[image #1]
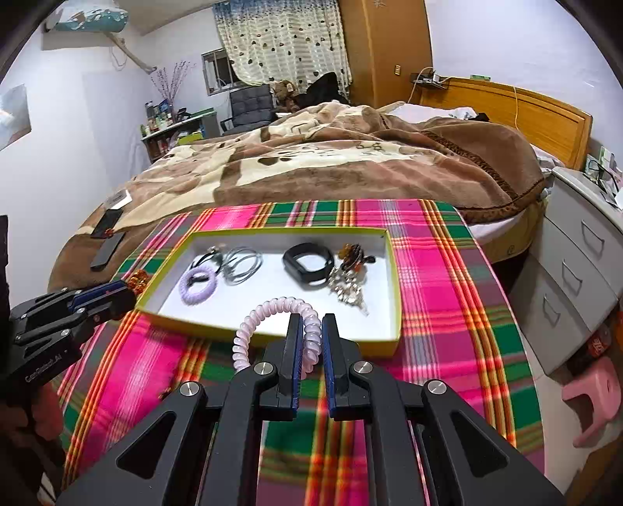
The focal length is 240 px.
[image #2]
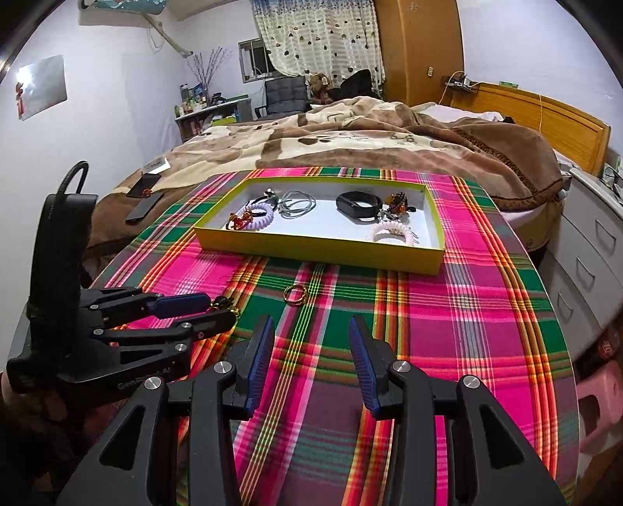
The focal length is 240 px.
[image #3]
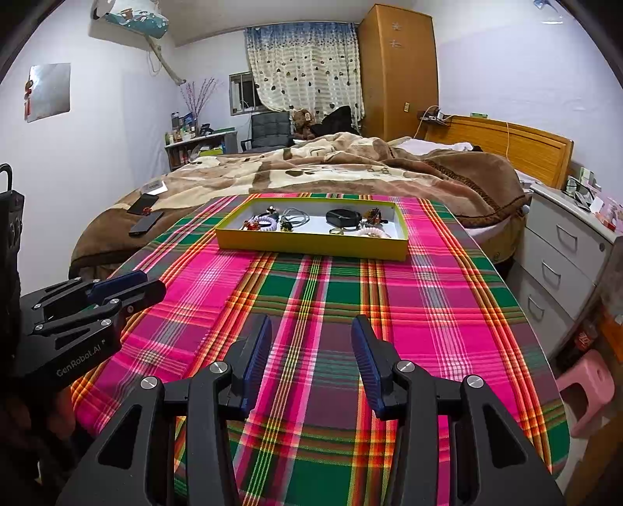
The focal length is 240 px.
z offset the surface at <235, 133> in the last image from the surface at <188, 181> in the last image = 1444 mm
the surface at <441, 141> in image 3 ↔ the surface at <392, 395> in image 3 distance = 2165 mm
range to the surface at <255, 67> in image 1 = 1828 mm
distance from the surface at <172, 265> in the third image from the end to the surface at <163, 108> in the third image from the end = 2752 mm
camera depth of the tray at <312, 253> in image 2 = 240 mm
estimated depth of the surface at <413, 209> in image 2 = 304 mm
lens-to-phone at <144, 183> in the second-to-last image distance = 693 mm
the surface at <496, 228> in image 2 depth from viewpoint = 262 mm
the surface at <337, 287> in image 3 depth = 272 mm
